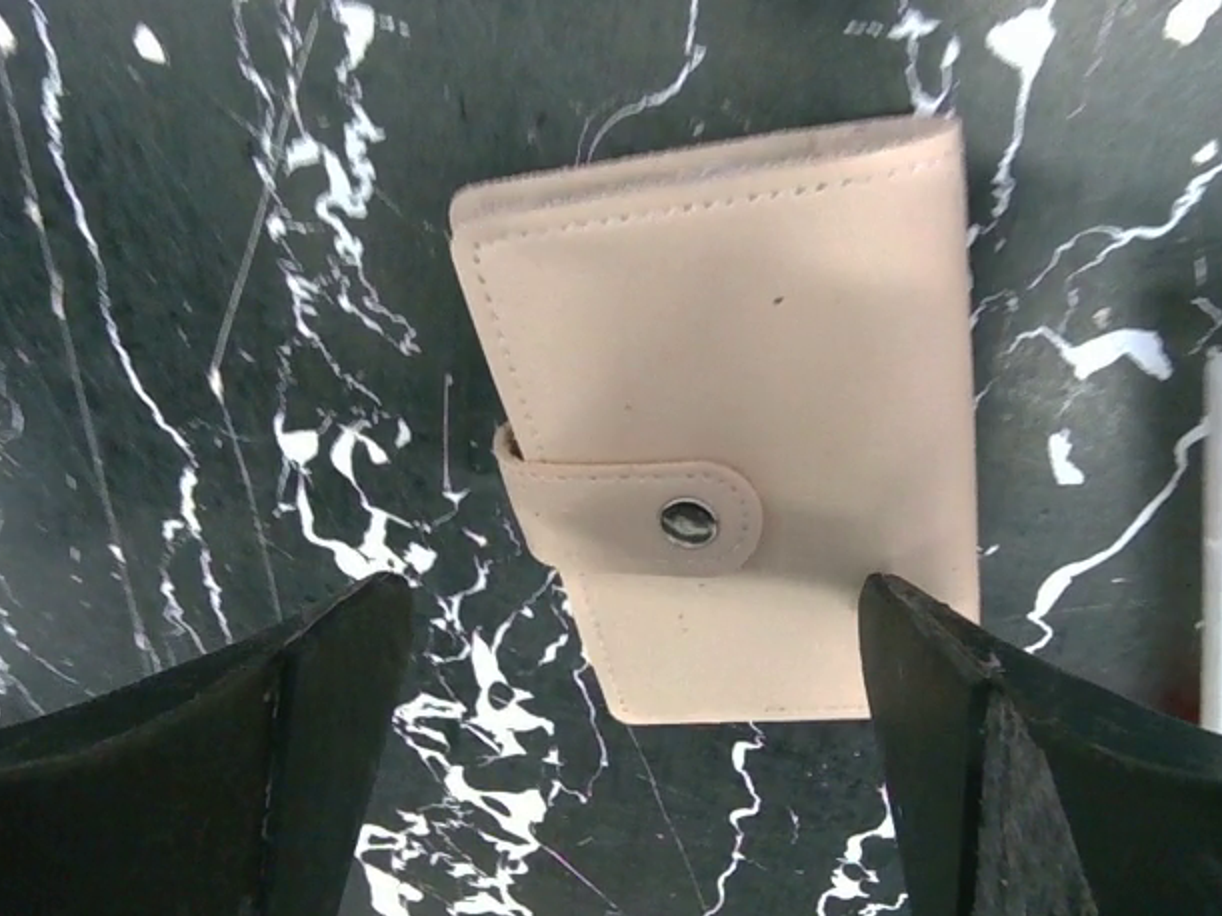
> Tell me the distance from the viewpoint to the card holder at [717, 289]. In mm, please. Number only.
123
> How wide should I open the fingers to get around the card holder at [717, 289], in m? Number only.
0.076
